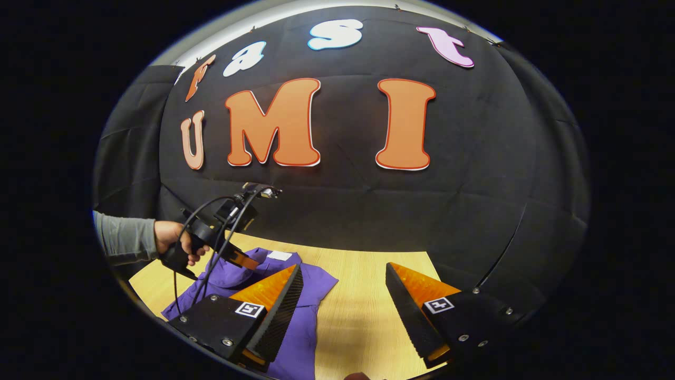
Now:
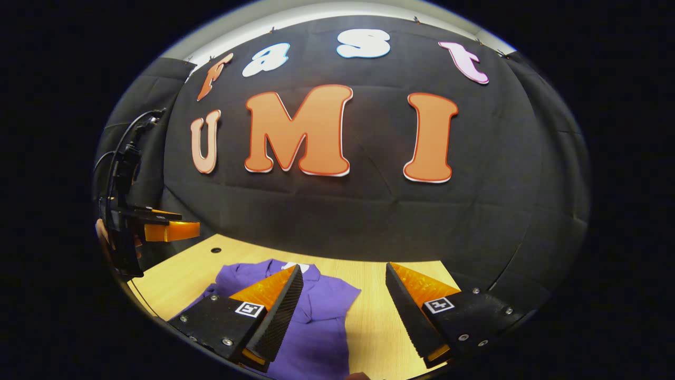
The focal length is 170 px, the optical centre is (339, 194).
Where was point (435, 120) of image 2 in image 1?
[408, 106]
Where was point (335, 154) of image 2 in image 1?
[305, 146]
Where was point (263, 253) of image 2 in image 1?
[251, 242]
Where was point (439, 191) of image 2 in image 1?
[416, 179]
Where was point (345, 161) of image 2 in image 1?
[315, 152]
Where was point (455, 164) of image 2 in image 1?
[434, 152]
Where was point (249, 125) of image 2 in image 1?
[229, 122]
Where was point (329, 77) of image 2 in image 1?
[300, 70]
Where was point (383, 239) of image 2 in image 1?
[361, 228]
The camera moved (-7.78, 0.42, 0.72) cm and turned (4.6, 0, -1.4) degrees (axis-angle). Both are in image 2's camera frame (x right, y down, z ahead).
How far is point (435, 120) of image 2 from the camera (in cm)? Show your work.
In image 1: (408, 106)
Lens distortion: too large to triangulate
Depth ≈ 37.4 cm
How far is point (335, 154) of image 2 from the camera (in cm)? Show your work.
In image 1: (305, 146)
Lens distortion: too large to triangulate
Depth ≈ 45.5 cm
